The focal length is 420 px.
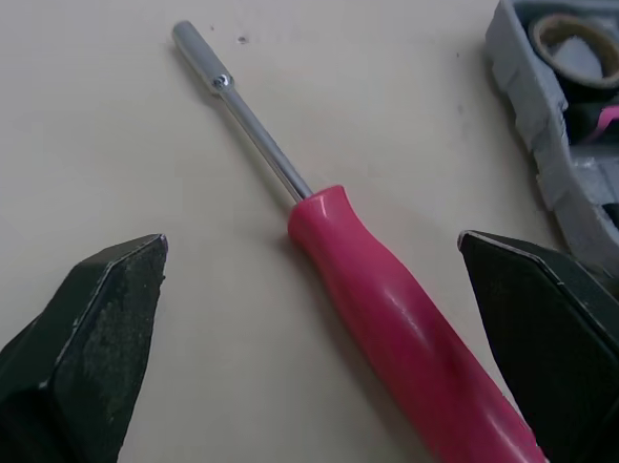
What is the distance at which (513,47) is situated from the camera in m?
0.155

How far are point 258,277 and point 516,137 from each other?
106mm

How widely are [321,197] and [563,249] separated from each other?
0.255ft

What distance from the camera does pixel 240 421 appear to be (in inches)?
3.87

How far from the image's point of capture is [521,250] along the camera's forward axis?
0.247 ft

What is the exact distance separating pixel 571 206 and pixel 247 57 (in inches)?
4.84

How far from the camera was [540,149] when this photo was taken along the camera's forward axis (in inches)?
5.61

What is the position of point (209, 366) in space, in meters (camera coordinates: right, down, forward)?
(-0.025, 0.034, 0.103)

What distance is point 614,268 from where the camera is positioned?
0.122 metres

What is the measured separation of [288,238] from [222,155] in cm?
3.6

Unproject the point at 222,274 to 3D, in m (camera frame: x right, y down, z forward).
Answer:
(-0.024, 0.012, 0.115)

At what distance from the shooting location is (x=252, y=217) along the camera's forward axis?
0.124 m

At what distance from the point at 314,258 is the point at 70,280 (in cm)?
6.4

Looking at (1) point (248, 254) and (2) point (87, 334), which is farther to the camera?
(1) point (248, 254)

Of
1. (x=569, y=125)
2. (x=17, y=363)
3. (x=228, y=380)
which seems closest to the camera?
(x=17, y=363)

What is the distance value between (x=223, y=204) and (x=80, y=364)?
7.3 centimetres

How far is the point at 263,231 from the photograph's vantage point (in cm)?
12.2

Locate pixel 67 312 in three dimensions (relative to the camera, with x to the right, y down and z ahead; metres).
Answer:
(-0.036, 0.012, 0.060)

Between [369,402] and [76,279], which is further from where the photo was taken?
[369,402]

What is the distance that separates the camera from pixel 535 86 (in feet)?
0.475

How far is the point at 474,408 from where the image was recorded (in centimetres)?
8.9

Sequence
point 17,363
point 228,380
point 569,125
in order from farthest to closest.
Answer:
point 569,125
point 228,380
point 17,363
